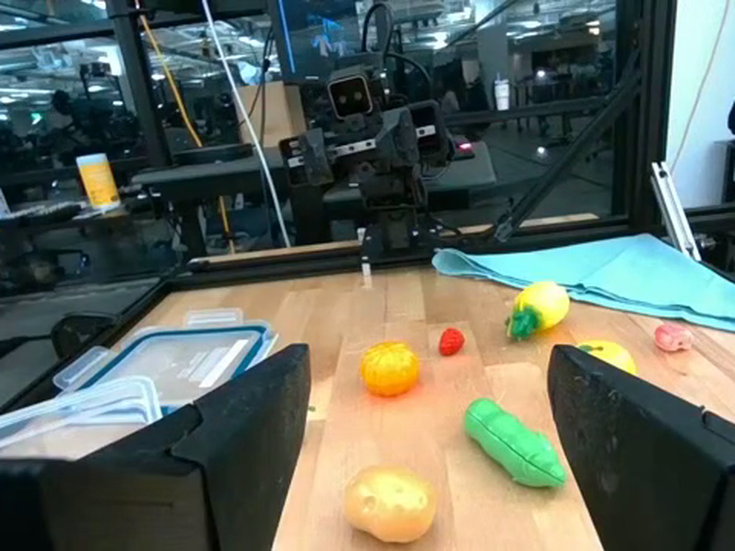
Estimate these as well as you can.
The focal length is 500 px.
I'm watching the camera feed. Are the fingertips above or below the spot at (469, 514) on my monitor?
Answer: In the 2D image, the fingertips are above the spot at (469, 514).
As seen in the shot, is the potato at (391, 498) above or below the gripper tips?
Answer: In the shot, the potato at (391, 498) is below the gripper tips.
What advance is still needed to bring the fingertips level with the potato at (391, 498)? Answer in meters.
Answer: About 0.124 meters, forward only.
